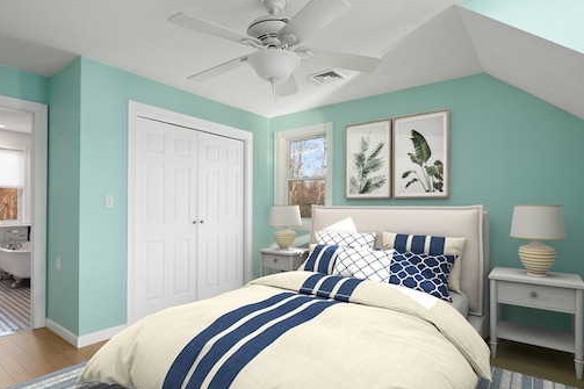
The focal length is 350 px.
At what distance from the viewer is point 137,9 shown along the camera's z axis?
7.48 feet

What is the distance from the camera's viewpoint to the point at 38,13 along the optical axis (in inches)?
90.1

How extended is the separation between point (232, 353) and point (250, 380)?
19 cm

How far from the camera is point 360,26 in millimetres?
2542

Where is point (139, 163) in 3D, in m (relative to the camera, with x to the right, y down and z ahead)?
(-1.48, -0.30, 3.36)

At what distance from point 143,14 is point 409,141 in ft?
8.84

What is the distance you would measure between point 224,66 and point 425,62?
6.05ft

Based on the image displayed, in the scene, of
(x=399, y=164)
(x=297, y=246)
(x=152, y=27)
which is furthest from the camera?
(x=297, y=246)

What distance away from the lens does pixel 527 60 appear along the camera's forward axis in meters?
2.58

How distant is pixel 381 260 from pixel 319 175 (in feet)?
6.29

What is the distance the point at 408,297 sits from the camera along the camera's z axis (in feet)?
7.12

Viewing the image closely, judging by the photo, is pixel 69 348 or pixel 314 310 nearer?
pixel 314 310

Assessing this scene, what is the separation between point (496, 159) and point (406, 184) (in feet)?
2.63

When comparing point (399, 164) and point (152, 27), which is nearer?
point (152, 27)

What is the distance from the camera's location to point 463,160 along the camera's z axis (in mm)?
3514

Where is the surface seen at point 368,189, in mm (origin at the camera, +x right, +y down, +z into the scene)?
(842, -44, 4016)

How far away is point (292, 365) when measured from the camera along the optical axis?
1.45 m

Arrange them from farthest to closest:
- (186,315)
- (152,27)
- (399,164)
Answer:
(399,164) → (152,27) → (186,315)

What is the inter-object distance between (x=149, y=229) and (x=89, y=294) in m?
0.80

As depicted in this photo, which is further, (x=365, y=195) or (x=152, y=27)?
(x=365, y=195)

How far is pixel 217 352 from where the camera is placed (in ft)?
5.22

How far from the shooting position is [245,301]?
2215 mm

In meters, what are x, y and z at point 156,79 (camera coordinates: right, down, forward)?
(-1.35, -1.14, 3.48)
